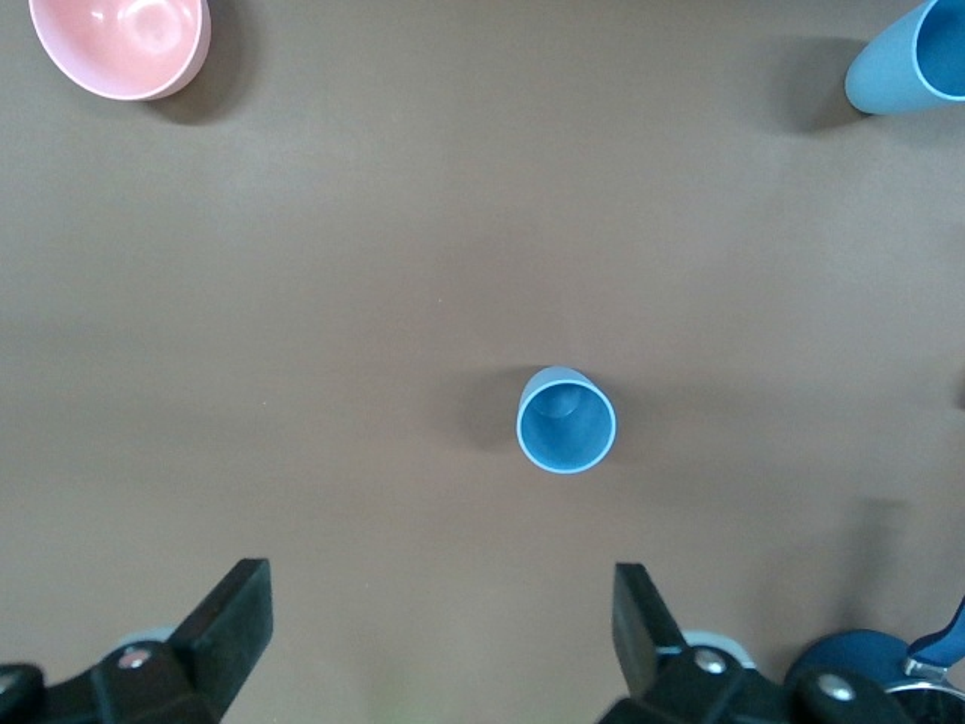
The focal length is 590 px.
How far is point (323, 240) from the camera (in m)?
0.538
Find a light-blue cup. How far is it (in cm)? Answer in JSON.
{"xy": [567, 418], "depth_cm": 55.9}
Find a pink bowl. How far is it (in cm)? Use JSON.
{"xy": [122, 49], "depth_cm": 49.4}
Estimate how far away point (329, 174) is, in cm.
52.5
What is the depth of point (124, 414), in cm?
58.1
